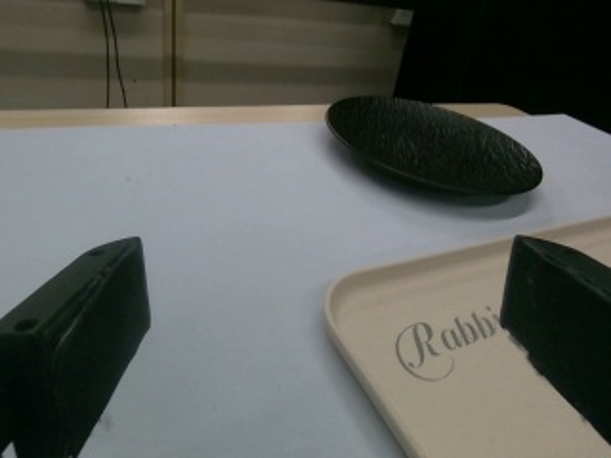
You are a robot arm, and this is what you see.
Input: ok so point (285,346) and point (495,275), which one is further away from the camera in this shot
Output: Point (495,275).
Input: Find a plate. Give the pixel, then the depth in meters.
Output: (432,144), 0.43 m
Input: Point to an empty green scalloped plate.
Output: Not in this picture.
